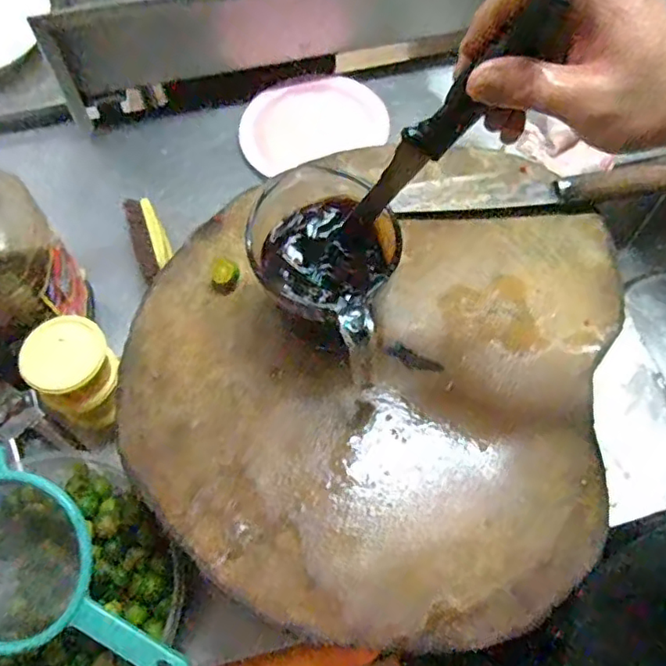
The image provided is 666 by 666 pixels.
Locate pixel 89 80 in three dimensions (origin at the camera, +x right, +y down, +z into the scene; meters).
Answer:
(-0.338, -0.348, 0.843)

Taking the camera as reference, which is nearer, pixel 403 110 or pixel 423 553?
pixel 423 553

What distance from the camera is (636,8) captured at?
0.932 ft

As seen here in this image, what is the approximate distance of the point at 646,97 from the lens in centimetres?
29.2

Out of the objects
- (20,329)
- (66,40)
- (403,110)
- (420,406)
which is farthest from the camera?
(403,110)

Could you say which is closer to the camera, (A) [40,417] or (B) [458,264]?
(B) [458,264]

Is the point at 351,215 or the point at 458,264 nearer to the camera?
the point at 351,215

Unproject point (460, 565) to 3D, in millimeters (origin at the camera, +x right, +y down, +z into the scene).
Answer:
(94, 172, 437)

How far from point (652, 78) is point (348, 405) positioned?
0.306 meters

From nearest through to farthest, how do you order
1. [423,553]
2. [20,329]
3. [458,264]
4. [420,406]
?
[423,553], [420,406], [458,264], [20,329]

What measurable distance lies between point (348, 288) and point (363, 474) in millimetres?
147

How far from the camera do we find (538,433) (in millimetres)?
474

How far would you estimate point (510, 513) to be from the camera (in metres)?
0.449

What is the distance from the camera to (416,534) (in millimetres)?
449

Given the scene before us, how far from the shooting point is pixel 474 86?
0.308m

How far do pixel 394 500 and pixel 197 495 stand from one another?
15.5 centimetres

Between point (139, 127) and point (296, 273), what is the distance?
0.599 meters

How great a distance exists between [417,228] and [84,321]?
0.343 m

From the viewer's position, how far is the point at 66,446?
0.683m

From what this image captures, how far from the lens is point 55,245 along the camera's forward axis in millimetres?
651

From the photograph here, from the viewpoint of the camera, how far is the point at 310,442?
484mm

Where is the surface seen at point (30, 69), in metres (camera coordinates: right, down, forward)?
(-0.443, -0.383, 0.889)

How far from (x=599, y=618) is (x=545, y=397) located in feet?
0.545
